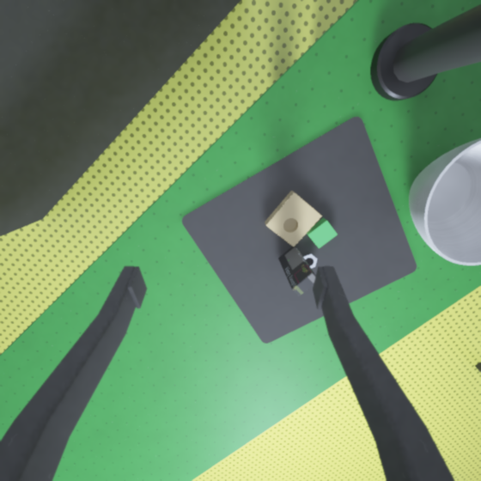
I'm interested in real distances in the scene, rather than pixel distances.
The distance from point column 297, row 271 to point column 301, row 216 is 4 in.
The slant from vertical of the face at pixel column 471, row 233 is 25°.
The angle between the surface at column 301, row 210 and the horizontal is 0°.
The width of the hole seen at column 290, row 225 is 1 in.
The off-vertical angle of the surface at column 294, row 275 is 0°.
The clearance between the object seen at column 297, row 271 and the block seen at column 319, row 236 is 1 in.
